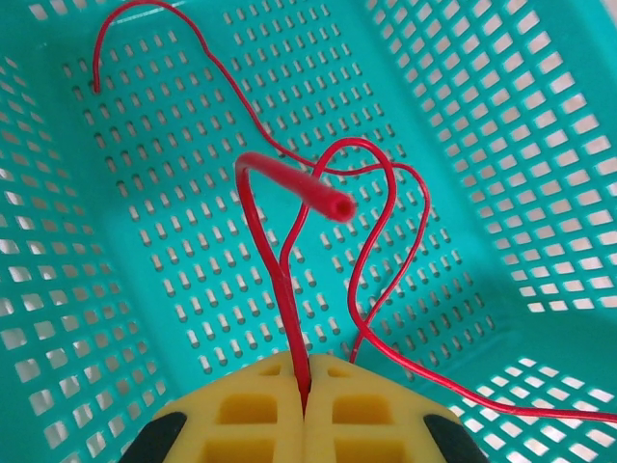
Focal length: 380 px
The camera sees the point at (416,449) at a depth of 2 in.
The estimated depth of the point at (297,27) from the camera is 9 in.
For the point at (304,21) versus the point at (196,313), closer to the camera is the point at (196,313).
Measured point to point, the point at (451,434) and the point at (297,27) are 10 in apart.
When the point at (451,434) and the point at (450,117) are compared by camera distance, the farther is the point at (450,117).
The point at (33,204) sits 6 in from the camera.
